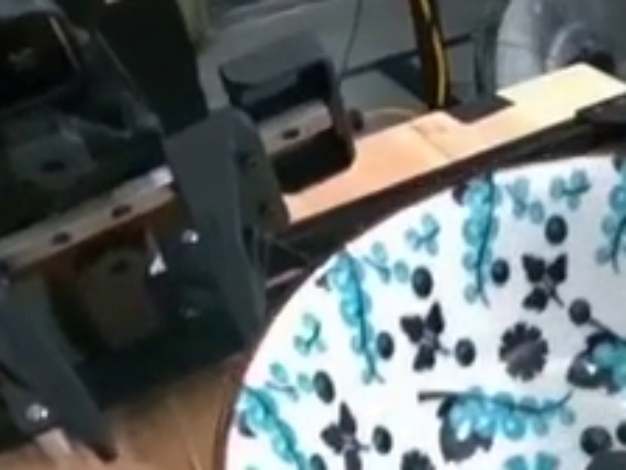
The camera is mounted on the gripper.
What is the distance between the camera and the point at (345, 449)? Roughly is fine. It's roughly 6 in from the lens.
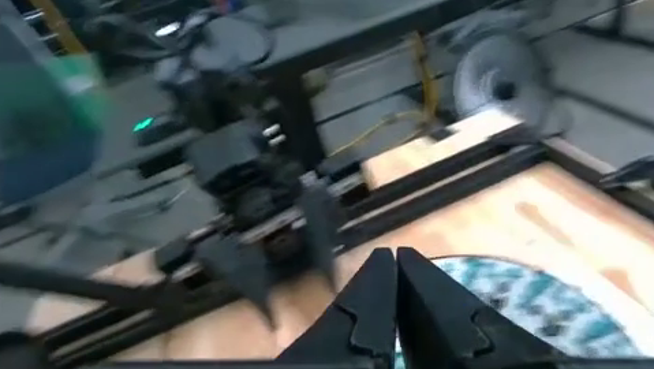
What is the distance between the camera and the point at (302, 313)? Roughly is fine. It's roughly 19 in from the lens.
